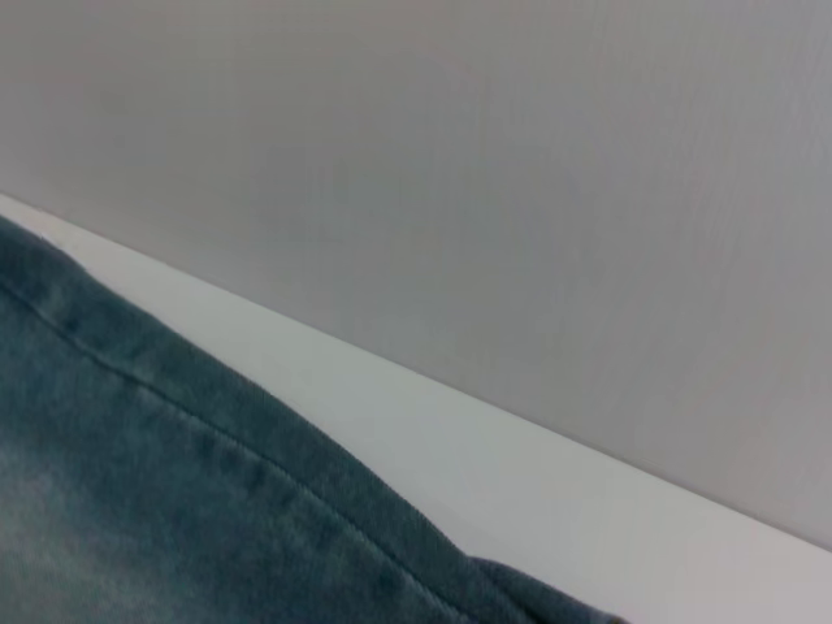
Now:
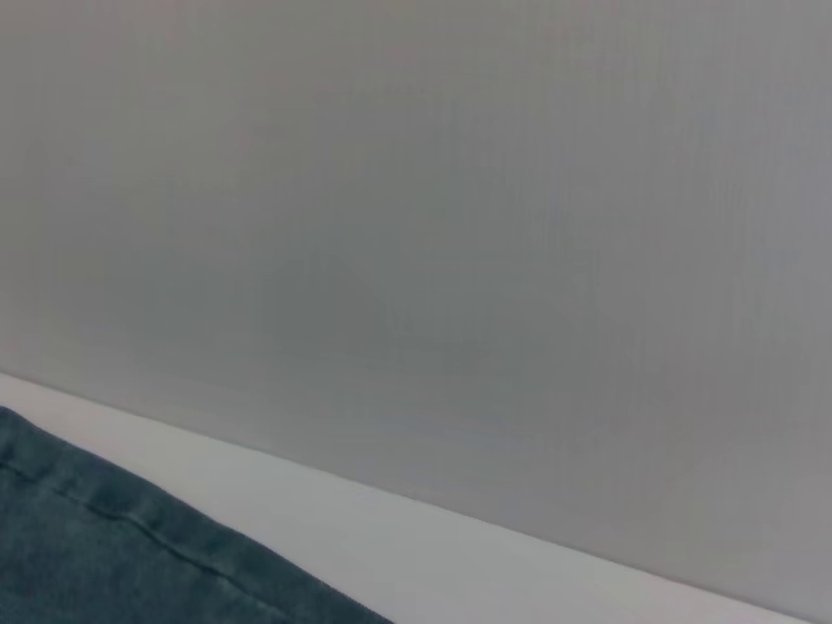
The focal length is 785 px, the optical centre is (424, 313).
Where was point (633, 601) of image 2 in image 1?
[588, 472]
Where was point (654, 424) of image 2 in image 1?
[640, 296]
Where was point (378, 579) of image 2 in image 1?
[330, 421]
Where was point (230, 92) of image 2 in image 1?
out of view
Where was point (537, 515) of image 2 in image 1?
[502, 378]
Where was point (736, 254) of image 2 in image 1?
[765, 113]
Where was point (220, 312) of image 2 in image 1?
[188, 124]
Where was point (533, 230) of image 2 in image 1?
[542, 63]
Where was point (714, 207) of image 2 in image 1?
[751, 55]
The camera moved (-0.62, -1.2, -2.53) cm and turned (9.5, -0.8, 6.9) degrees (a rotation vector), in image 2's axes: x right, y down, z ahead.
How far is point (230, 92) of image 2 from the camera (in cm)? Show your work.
Same point in image 1: out of view, so can't triangulate
Depth by eye ≈ 34.4 cm
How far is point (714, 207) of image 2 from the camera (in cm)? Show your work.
Same point in image 1: (751, 55)
Lens distortion: small
Corrected for the turn = (751, 55) rotated by (-9.5, 0.8, -6.9) degrees = (725, 156)
Shift in y = 156 − 207 = -51 px
Pixels from centre = 156 − 313 = -157 px
Depth = (focal length × move down − pixels from centre × move ahead) / shift = (785 × (-1.2) − (-157) × (-2.53)) / (-51) = (-942 − 397.21) / (-51) = -1339.21 / (-51) = 26.3 cm
